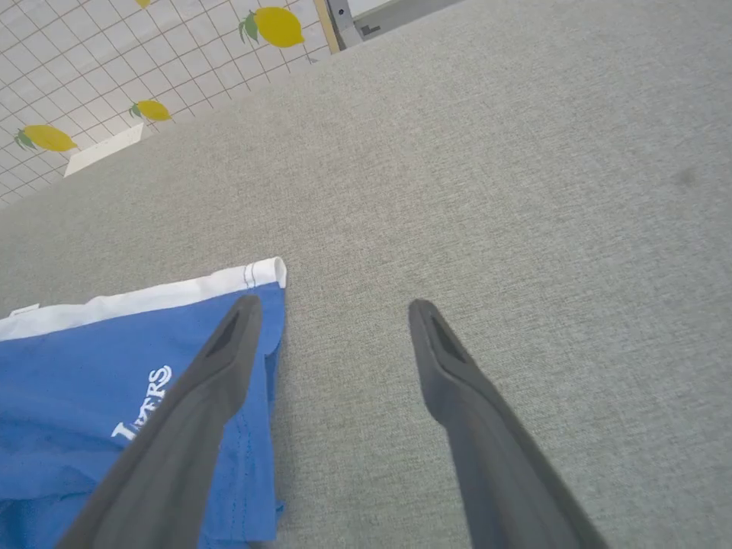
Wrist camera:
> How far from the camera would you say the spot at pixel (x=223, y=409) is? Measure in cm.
7.8 centimeters.
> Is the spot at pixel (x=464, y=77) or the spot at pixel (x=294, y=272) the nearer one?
The spot at pixel (x=294, y=272).
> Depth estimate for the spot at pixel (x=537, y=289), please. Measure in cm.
18.9 centimeters.
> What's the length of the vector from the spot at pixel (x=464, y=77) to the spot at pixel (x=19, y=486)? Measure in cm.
35.7 centimeters.
